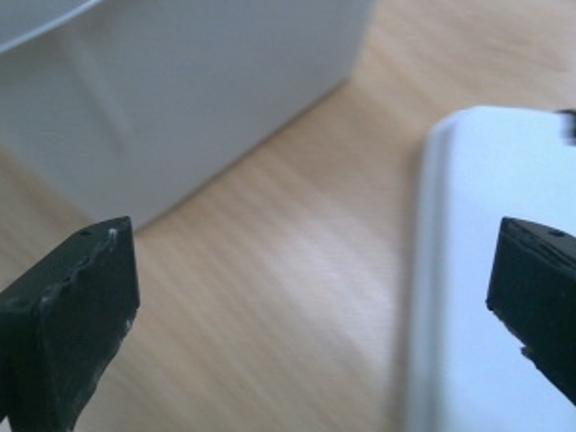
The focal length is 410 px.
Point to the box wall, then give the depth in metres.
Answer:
[188, 90], 0.141 metres

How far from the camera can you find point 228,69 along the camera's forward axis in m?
0.147

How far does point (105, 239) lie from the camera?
82 mm

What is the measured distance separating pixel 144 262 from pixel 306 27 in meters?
0.122

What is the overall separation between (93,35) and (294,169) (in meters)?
0.117

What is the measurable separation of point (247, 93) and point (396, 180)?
0.276 feet

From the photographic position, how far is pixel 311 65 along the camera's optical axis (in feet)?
0.609

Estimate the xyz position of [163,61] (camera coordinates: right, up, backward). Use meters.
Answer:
(-0.038, 0.047, -0.124)

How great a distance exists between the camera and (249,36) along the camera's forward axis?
5.65 inches

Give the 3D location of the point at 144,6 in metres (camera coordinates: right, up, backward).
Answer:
(-0.037, 0.055, -0.106)

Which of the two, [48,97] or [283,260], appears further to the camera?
[283,260]

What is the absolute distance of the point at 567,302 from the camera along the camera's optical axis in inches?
2.95

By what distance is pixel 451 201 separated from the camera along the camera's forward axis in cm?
18.5

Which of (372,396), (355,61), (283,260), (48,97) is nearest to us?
(48,97)

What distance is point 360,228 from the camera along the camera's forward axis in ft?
0.629

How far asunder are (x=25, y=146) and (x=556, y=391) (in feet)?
0.675

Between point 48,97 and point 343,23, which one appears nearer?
point 48,97

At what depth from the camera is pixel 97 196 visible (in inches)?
5.91
